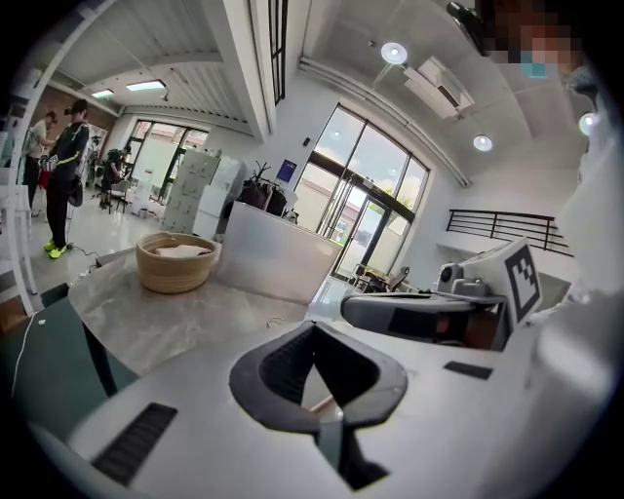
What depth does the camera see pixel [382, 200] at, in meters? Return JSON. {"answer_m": 3.772}
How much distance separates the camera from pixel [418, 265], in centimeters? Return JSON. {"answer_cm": 405.5}
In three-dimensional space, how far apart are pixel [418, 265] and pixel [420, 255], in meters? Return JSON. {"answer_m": 0.316}
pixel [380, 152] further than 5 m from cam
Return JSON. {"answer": false}
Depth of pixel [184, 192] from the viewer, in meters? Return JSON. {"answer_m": 2.405}
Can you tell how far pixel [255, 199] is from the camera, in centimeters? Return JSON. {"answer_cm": 235.5}
